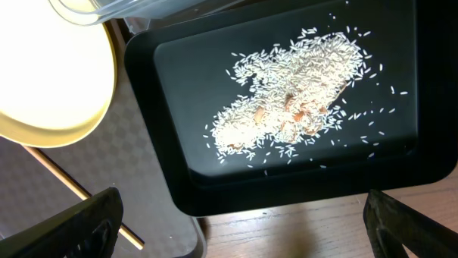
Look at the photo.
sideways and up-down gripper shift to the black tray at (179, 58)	left: 62 mm, then up: 26 mm
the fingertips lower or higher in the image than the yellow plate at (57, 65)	lower
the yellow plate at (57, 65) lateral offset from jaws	left: 193 mm
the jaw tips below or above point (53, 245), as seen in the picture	above
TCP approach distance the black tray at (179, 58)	176 mm
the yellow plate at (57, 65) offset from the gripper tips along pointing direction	184 mm
